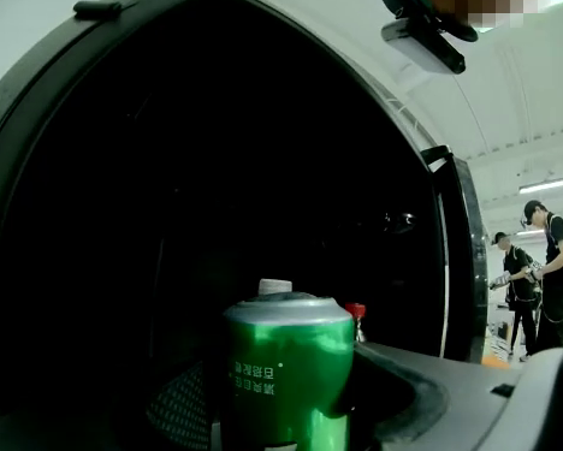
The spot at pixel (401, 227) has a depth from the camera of 21 cm.
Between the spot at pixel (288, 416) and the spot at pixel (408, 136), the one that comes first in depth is the spot at pixel (288, 416).
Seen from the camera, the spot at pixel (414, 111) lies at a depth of 158 cm.
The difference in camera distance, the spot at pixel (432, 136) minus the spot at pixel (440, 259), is 160 cm.
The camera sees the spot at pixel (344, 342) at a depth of 6 cm.
